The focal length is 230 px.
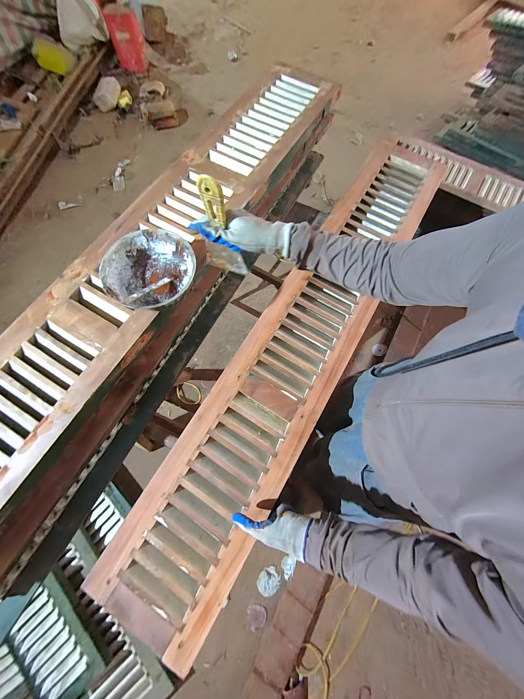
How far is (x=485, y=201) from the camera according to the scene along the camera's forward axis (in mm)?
1302

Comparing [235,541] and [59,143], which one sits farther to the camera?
[59,143]

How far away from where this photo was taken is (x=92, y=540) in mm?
1054

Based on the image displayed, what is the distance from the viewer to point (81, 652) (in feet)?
2.912

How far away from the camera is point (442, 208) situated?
4.403ft

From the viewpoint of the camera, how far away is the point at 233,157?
73.0cm

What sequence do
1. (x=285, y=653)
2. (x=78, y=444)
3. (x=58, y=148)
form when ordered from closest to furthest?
(x=78, y=444), (x=285, y=653), (x=58, y=148)

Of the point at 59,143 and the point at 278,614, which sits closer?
the point at 278,614

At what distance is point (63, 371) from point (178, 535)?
17.92 inches

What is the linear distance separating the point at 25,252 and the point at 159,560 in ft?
7.310

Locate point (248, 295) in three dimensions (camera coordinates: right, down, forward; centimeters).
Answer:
(-8.8, -35.7, 152.0)

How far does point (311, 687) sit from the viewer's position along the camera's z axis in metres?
0.971

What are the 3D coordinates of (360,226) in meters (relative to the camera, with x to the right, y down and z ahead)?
(0.352, -0.437, 0.812)

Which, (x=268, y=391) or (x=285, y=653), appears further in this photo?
(x=285, y=653)

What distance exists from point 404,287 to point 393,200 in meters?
0.712

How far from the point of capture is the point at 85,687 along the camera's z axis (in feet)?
2.900

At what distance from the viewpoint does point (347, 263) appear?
1.270ft

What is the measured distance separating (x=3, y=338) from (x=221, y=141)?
33.35 inches

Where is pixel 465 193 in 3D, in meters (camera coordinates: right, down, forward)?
(1.153, -0.885, 1.293)

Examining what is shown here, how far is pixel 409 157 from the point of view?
897 mm

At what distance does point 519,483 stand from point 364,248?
342 mm

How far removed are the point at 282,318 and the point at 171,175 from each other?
0.557m

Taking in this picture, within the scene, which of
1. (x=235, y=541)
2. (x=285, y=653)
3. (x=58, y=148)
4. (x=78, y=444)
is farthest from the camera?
(x=58, y=148)
